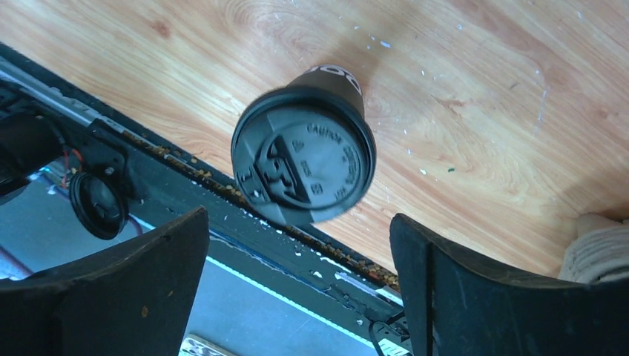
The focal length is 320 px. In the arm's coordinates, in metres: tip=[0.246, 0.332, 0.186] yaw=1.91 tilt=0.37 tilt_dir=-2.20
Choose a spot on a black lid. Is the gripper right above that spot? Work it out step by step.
Black lid: at (302, 141)
Where the gripper would land: (317, 167)
Error right in the picture ≈ -0.009 m
Error up in the picture ≈ 0.016 m
Picture right, in the arm's axes = (cos(yaw), sin(yaw)) = (cos(1.91), sin(1.91)) = (-0.333, 0.943)
Picture up, in the arm's axes = (-sin(yaw), cos(yaw)) = (-0.943, -0.333)
Move = error right * picture right + error up * picture up = -0.009 * (-0.333, 0.943) + 0.016 * (-0.943, -0.333) = (-0.012, -0.014) m
New position = tip + move = (0.246, 0.332) + (-0.012, -0.014) = (0.234, 0.318) m
Distance to move = sqrt((-0.012)^2 + (-0.014)^2) = 0.018 m
Lined up (within 0.02 m)? 0.018 < 0.02, so yes
